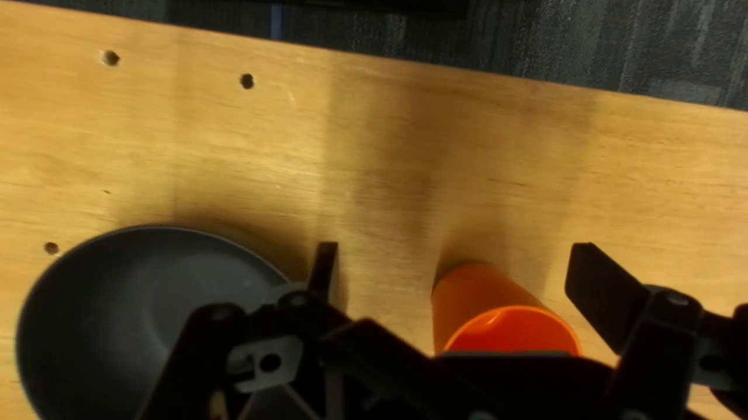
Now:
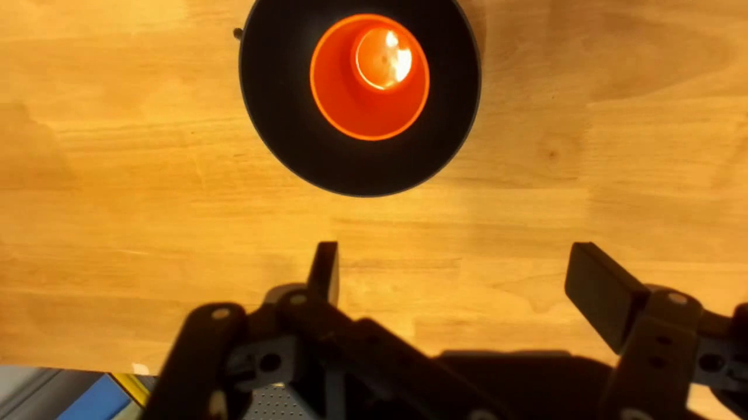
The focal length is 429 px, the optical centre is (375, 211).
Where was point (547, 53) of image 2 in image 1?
[409, 326]
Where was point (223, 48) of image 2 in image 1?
[27, 258]
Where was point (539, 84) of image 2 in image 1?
hidden
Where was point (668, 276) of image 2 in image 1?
out of view
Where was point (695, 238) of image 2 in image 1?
out of view
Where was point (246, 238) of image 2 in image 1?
out of view
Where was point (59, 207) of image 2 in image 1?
out of view
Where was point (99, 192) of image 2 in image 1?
out of view
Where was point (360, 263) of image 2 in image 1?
out of view
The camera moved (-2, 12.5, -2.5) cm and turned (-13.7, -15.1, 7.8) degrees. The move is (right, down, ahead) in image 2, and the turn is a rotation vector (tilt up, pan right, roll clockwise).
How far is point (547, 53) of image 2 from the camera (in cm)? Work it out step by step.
Same point in image 1: (409, 326)
Lens distortion: small
Corrected for the turn = (409, 326) rotated by (13.7, 15.1, -7.8) degrees = (534, 211)
Shift in y = 211 − 53 = 158 px
Pixels from centre = 211 − 211 = 0 px
Depth = (focal length × move down − pixels from centre × move ahead) ÷ shift = (429 × 12.5 − 0 × (-2.5)) ÷ 158 = (5362.5 − 0) ÷ 158 = 5362.5 ÷ 158 = 33.9 cm
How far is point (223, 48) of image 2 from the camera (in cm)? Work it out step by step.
Same point in image 1: (27, 258)
Lens distortion: small
Corrected for the turn = (27, 258) rotated by (13.7, 15.1, -7.8) degrees = (188, 188)
Shift in y = 188 − 48 = 140 px
Pixels from centre = 188 − 211 = -23 px
Depth = (focal length × move down − pixels from centre × move ahead) ÷ shift = (429 × 12.5 − (-23) × (-2.5)) ÷ 140 = (5362.5 − 57.5) ÷ 140 = 5305 ÷ 140 = 37.9 cm
